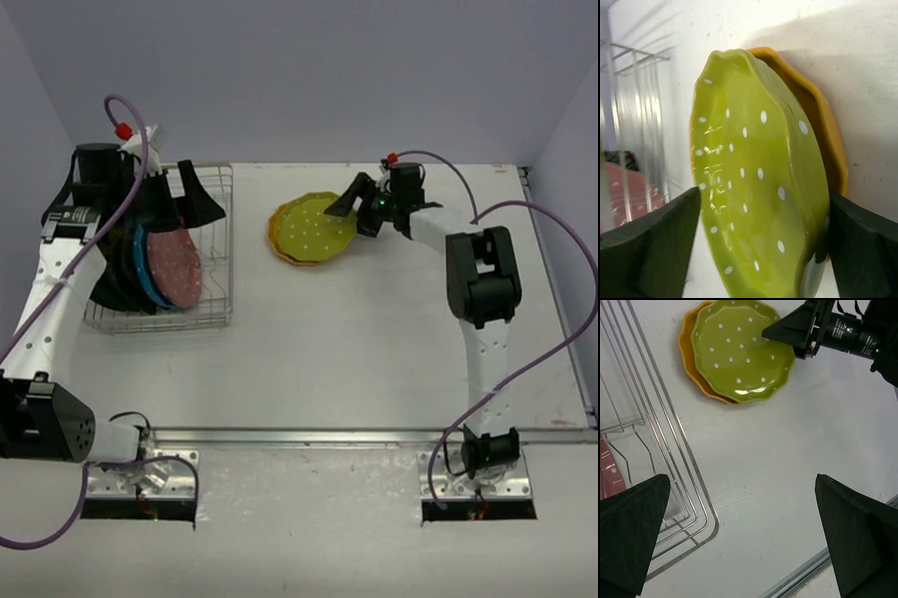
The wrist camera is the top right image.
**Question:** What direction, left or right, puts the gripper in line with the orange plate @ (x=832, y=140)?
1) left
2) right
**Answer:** 2

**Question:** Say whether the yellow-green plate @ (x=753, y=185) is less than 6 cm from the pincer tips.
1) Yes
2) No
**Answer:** 1

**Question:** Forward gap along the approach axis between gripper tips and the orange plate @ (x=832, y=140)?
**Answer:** 1.8 cm

